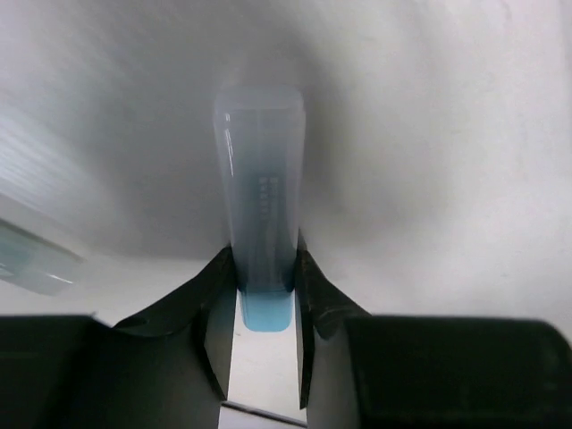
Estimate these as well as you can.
Please report the distance between the lens and pixel (27,23). (Unit: cm) Tell me briefly.
Answer:
7.9cm from the camera.
Please report the distance between the lens and pixel (105,126). (Unit: cm) Tell me briefly.
Answer:
10.0cm from the camera.
Please report the distance between the lens and pixel (29,53). (Unit: cm) Tell me briefly.
Answer:
8.4cm from the camera.
Please report the distance between the lens and pixel (476,113). (Unit: cm) Tell me briefly.
Answer:
9.8cm from the camera.
